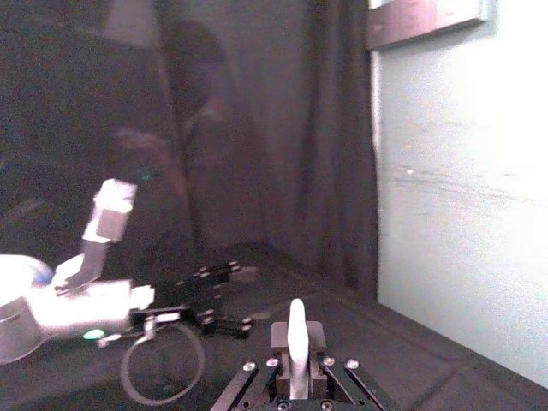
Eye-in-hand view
Question: Which one's further back, point (192, 133) or point (312, 373)?
Answer: Probably point (192, 133).

Question: Point (227, 191) — depth?
Answer: The depth is 85.2 centimeters.

Question: Camera distance of point (80, 102)?
Answer: 68.3 centimeters or so.

Question: From this vantage point, how far off is point (272, 60)?
Answer: Roughly 79.6 centimeters from the viewpoint.

Question: Which has the larger distance to the camera, point (303, 180) or point (46, 246)?
Answer: Point (303, 180) is farther.

Question: Estimate the true distance between point (227, 191) and point (46, 246).
Answer: roughly 41.7 centimeters

